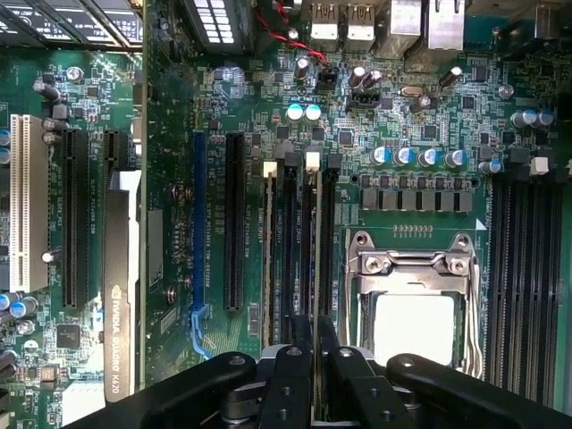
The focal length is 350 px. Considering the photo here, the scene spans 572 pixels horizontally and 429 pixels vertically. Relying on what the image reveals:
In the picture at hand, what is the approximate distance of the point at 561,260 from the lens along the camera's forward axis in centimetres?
19.3

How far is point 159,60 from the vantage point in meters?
0.123

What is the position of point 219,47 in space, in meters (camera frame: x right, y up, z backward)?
(-0.033, 0.085, -0.175)

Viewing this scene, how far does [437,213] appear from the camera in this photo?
19.0 cm

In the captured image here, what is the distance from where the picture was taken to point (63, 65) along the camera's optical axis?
179 mm

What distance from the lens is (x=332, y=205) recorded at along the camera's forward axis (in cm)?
18.2

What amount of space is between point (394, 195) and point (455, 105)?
0.061 m

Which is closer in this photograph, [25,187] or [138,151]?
[138,151]

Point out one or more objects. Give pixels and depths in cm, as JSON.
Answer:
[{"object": "processor socket", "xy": [411, 313], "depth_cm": 18.4}, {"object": "green board", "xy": [402, 117], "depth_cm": 18.8}]

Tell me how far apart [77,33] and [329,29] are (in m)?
0.120

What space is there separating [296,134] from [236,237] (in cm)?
6.2

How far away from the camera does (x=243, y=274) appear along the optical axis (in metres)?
0.187

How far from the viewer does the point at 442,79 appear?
0.605 feet

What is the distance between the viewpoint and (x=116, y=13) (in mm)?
182

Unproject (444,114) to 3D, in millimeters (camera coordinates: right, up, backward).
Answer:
(86, 56, -189)

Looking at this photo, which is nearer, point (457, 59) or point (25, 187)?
point (25, 187)

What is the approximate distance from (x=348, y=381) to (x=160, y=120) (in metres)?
0.104

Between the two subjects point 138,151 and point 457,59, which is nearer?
point 138,151
